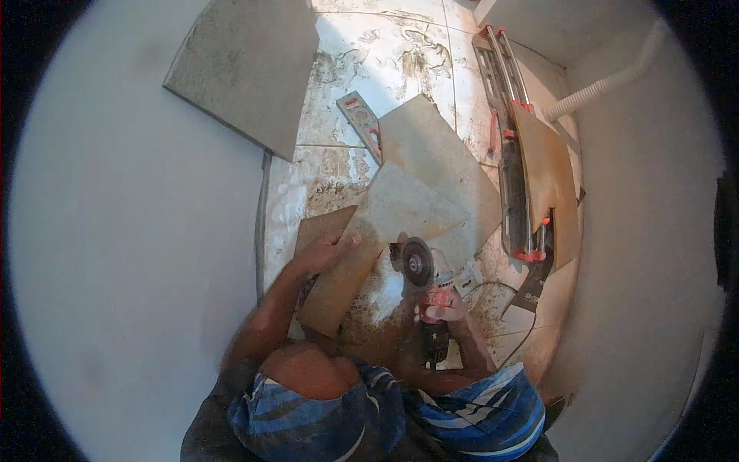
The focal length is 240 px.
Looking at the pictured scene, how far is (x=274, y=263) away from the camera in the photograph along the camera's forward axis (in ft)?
1.795

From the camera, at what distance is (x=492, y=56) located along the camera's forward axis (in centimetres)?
53.5

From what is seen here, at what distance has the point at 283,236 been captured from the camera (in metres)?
0.543

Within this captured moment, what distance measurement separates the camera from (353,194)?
54.7 centimetres

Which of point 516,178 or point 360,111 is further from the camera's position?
point 516,178

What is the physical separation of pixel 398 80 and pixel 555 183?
1.662 ft

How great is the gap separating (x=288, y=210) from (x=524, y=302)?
28.48 inches

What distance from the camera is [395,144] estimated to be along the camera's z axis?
0.510 metres

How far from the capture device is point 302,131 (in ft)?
1.747

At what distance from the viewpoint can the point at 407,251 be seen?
0.435 m

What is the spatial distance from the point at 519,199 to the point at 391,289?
445 mm

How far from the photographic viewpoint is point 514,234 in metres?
0.590

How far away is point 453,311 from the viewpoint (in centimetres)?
41.2

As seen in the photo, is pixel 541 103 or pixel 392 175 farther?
pixel 541 103

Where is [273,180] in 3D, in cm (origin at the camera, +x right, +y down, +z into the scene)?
(-23.7, -12.6, 52.7)

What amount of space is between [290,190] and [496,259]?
56.7 centimetres

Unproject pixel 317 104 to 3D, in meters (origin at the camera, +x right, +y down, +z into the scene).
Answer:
(-0.141, -0.326, 0.530)

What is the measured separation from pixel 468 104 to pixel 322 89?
1.319ft

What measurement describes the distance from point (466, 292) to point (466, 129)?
430mm

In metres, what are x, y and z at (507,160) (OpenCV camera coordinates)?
(0.381, -0.202, 0.568)
